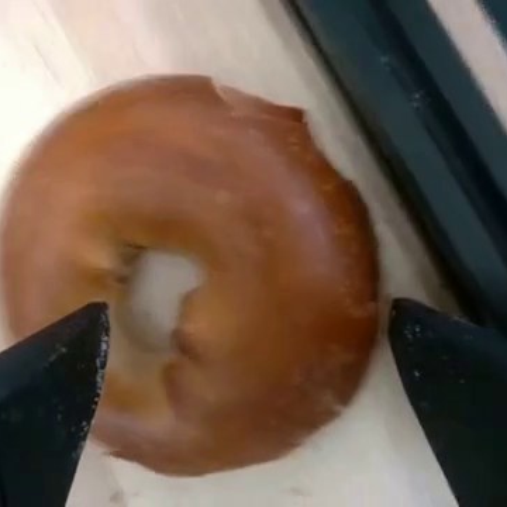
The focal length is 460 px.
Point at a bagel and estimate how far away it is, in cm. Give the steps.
Position in the image: (179, 168)
Edge pixels: (78, 104), (303, 440)
Span in the image = √((303 - 78)² + (440 - 104)²) = 404 px
Real span ≈ 9.8 cm
Depth = focal length × real span / span in the image = 460 × 9.8 / 404 = 11.2 cm
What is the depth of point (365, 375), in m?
0.106
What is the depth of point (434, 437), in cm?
9.0
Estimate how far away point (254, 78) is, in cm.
11.6
